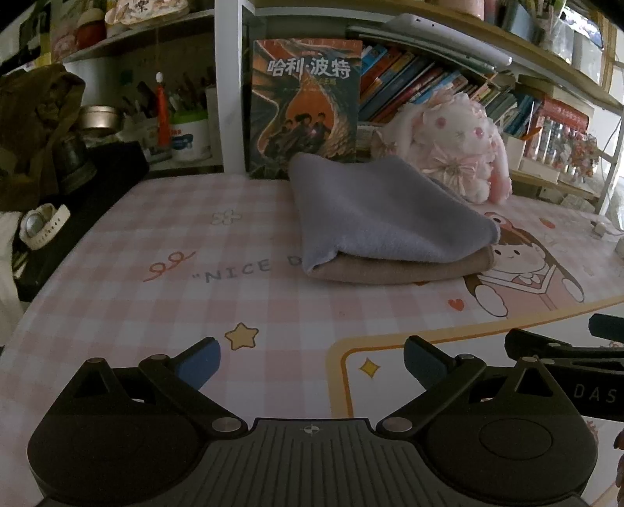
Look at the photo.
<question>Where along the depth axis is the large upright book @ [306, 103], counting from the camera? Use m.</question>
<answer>0.381</answer>
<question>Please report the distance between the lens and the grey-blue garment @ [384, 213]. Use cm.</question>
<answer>26.6</answer>
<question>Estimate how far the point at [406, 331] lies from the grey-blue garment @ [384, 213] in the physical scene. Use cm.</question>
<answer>11.2</answer>
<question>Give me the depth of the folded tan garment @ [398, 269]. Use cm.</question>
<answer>24.8</answer>
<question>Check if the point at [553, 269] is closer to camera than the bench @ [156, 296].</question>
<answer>no</answer>
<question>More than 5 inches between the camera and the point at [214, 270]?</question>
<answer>yes</answer>
